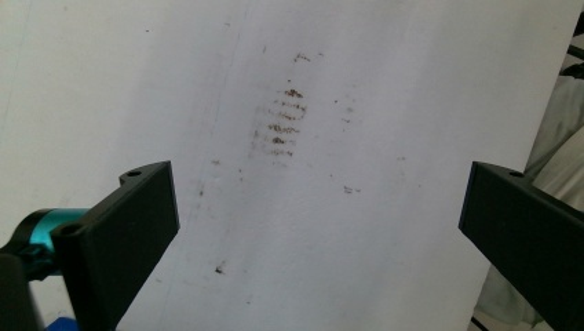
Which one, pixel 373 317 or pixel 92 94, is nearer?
pixel 92 94

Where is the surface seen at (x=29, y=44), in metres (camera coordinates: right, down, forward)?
(-0.230, -0.106, 0.260)

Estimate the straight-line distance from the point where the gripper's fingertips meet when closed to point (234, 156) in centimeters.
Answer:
17.3

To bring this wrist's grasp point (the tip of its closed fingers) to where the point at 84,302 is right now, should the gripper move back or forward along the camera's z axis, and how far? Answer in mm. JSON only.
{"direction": "back", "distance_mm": 53}

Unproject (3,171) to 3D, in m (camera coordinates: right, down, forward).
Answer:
(-0.259, 0.005, 0.266)

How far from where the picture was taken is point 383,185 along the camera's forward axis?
28.4 cm

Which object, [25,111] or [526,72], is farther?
[526,72]

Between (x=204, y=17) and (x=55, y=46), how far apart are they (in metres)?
0.133

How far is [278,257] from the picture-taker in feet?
0.931

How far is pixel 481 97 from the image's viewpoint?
284mm

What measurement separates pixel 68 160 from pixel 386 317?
0.334m

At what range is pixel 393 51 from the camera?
0.276 m

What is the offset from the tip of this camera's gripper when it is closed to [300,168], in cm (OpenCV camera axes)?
(-0.1, -0.4, 16.5)

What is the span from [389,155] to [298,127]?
0.294 feet

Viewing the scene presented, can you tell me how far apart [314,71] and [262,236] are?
0.161m

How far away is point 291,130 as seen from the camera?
0.904ft

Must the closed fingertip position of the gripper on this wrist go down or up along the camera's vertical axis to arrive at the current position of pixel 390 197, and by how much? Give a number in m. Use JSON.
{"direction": "down", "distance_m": 0.023}

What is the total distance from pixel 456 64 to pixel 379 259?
200 mm

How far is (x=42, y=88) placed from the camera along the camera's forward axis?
0.263m

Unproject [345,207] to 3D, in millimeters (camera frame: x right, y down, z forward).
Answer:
(50, 40, 283)

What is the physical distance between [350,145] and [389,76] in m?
0.073

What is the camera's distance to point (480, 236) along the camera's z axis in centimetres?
9.3

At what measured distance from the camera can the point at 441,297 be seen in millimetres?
295

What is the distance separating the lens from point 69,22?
10.24 inches
